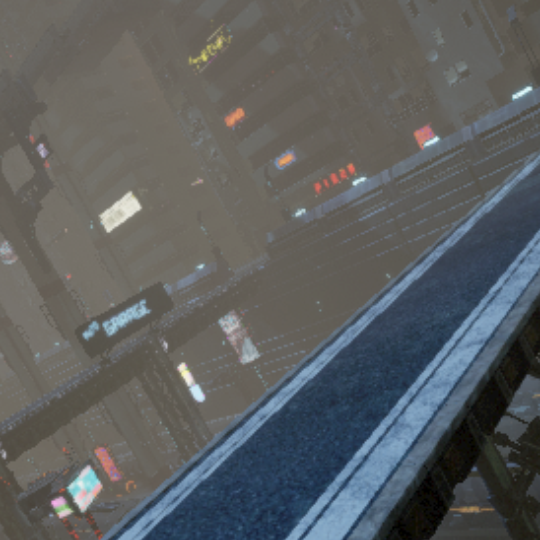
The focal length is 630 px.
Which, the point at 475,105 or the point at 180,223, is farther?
the point at 180,223

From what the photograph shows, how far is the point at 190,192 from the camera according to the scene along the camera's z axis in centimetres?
7919

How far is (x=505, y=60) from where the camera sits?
167 feet

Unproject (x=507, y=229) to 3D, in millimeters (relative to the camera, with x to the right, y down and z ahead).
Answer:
(5481, -869, 15657)

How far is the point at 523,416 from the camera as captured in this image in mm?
25914

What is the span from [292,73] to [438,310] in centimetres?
4709

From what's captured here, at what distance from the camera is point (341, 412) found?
9086 millimetres

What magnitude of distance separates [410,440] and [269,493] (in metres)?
1.82

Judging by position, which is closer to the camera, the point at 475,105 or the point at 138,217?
the point at 475,105

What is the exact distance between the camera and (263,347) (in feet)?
182

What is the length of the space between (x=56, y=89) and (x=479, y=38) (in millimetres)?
48852

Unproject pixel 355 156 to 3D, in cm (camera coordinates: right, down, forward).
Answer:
(705, -947, 5622)

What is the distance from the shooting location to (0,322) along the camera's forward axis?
2218 inches

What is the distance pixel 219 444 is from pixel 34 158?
132 ft

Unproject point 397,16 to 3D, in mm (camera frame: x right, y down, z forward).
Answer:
(10424, -21225, 57063)

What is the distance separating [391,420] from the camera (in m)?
7.96

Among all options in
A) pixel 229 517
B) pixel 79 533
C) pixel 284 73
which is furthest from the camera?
pixel 284 73

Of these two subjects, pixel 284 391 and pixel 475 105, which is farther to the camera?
pixel 475 105

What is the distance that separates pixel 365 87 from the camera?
57093 mm

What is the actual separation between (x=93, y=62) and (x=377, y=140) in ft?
101

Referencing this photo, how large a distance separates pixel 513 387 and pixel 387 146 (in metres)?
45.3

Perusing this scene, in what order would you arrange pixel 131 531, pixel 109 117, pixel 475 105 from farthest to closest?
1. pixel 109 117
2. pixel 475 105
3. pixel 131 531

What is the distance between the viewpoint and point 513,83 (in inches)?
2173
